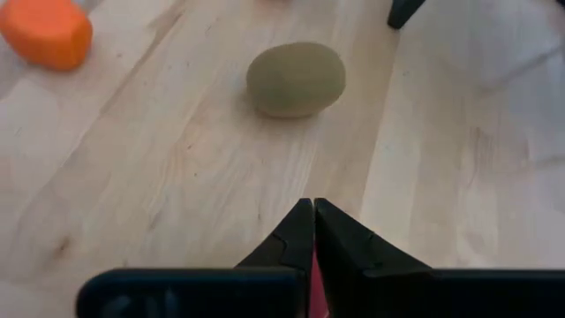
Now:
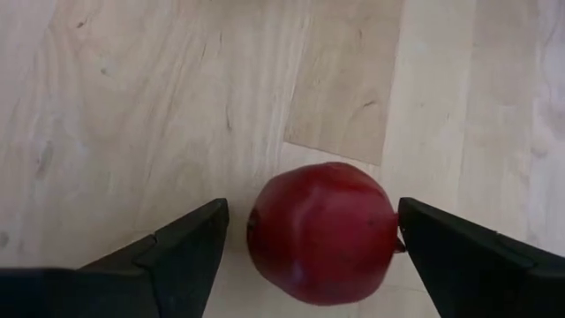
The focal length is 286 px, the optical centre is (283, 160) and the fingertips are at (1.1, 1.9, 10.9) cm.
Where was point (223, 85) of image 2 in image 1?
[259, 191]
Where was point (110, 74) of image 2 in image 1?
[199, 176]
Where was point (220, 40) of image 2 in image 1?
[261, 164]
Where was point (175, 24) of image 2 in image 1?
[238, 152]
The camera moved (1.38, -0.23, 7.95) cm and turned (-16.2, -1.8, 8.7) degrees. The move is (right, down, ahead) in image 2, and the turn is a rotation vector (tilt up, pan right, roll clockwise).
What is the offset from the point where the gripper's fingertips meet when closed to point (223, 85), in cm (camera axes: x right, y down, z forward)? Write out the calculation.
Same point in image 1: (259, 191)
Lens distortion: small
Without the rotation = (259, 191) rotated by (16.2, 1.8, -8.7) degrees = (267, 112)
Parallax in x = 267 − 223 = 44 px
Pixels from centre = 267 − 283 = -16 px
Depth = (focal length × move right − pixels from centre × move ahead) / parallax = (286 × 1.38 − (-16) × 7.95) / 44 = (394.68 − (-127.2)) / 44 = 521.88 / 44 = 11.9 cm
Right of the camera = (x − centre x) × depth / focal length = (223 − 283) × 11.9 / 286 = -2.5 cm
Down from the camera = (y − centre y) × depth / focal length = (85 − 160) × 11.9 / 286 = -3.1 cm
From the fingertips = (right, down, depth) − fingertips = (-2.5, -3.1, 11.9) − (1.1, 1.9, 10.9) = (-3.6, -5.0, 1.0) cm
Between the fingers? no
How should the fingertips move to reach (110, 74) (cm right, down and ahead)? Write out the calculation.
Same point in image 1: (199, 176)
Lens distortion: small
Without the rotation = (199, 176) rotated by (16.2, 1.8, -8.7) degrees = (204, 107)
Parallax in x = 204 − 110 = 94 px
Pixels from centre = 204 − 283 = -79 px
Depth = (focal length × move right − pixels from centre × move ahead) / parallax = (286 × 1.38 − (-79) × 7.95) / 94 = (394.68 − (-628.05)) / 94 = 1022.73 / 94 = 10.9 cm
Right of the camera = (x − centre x) × depth / focal length = (110 − 283) × 10.9 / 286 = -6.6 cm
Down from the camera = (y − centre y) × depth / focal length = (74 − 160) × 10.9 / 286 = -3.3 cm
From the fingertips = (right, down, depth) − fingertips = (-6.6, -3.3, 10.9) − (1.1, 1.9, 10.9) = (-7.7, -5.2, 0.0) cm
Between the fingers? no
